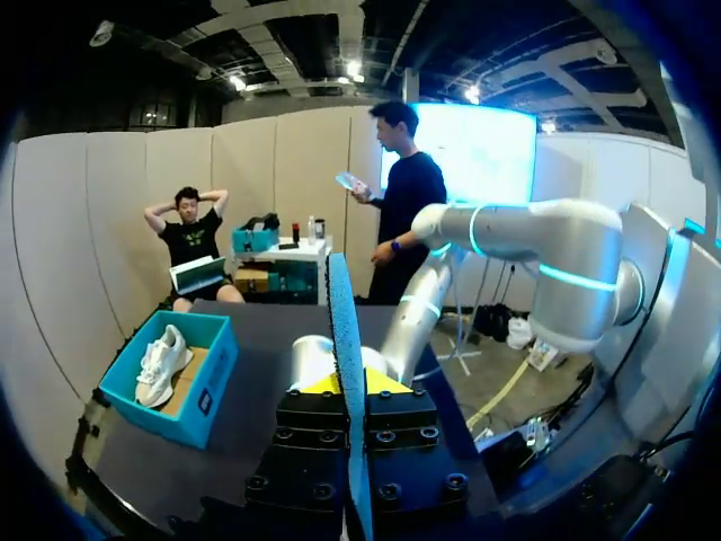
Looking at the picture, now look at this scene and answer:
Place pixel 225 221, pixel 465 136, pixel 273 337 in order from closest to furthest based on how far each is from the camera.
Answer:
pixel 273 337
pixel 465 136
pixel 225 221

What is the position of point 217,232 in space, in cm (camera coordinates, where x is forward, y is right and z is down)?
(232.3, -158.1, -48.9)

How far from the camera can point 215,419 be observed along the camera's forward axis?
1.442 ft

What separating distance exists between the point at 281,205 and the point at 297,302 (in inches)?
37.50

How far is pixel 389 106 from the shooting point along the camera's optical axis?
3.235 feet

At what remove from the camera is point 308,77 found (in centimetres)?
375.8

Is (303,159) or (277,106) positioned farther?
(277,106)

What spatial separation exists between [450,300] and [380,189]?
1313 mm

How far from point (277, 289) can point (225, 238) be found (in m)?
1.099

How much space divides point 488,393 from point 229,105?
752.9 centimetres

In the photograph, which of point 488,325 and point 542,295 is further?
point 488,325

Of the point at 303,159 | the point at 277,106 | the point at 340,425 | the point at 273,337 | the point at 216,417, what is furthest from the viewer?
the point at 277,106

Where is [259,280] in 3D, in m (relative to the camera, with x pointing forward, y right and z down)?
(1.741, -0.766, 0.031)

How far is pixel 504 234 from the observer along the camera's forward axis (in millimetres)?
312

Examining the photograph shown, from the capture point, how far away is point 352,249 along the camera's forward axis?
216.8cm

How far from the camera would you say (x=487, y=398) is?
1.362m

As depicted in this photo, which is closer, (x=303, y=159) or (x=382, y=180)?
(x=382, y=180)

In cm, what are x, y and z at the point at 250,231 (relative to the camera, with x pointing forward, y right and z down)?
(162.6, -80.1, -33.1)

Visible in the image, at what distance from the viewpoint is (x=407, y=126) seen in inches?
40.26

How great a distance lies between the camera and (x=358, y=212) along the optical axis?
2029 mm

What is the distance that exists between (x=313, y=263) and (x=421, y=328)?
57.67 inches

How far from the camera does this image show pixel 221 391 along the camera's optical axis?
51.1cm

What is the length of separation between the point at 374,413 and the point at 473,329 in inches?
95.26
